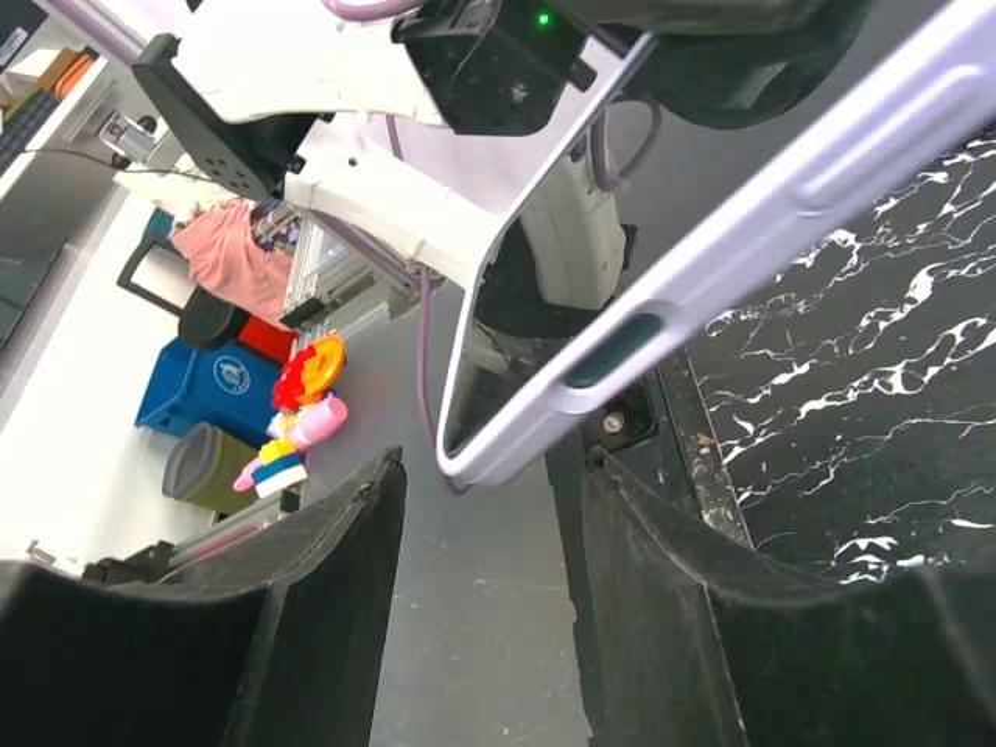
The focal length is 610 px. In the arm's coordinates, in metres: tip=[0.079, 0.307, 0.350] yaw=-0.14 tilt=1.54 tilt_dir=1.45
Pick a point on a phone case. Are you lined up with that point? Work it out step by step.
Phone case: pixel (928, 97)
Going straight down, the gripper lands at: (829, 693)
Offset right in the picture ≈ 0.094 m
Offset up in the picture ≈ -0.020 m (measured parallel to the ground, though from here the point appears above the landing spot)
Picture right, in the arm's axes = (cos(yaw), sin(yaw)) = (cos(-0.14), sin(-0.14)) = (0.990, -0.140)
Picture up, in the arm's axes = (-sin(yaw), cos(yaw)) = (0.140, 0.990)
Move = offset right × picture right + offset up × picture up = 0.094 × (0.990, -0.140) + (-0.020) × (0.140, 0.990) = (0.090, -0.033) m
New position = tip + move = (0.079, 0.307) + (0.090, -0.033) = (0.169, 0.274) m
Distance to move = √(0.090² + (-0.033)²) = 0.096 m
Lined up (within 0.02 m)? 0.096 ≥ 0.02, so no
